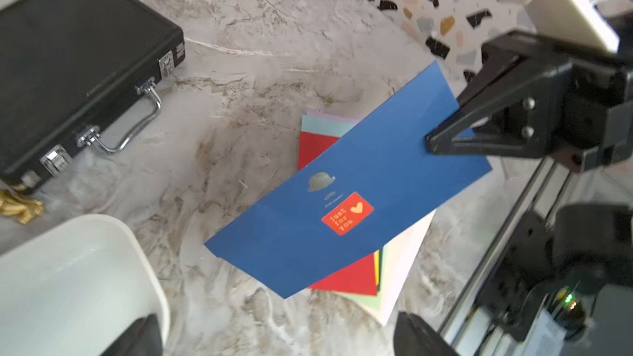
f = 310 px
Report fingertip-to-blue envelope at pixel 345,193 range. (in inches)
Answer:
about 6.1 inches
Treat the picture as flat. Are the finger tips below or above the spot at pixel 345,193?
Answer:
below
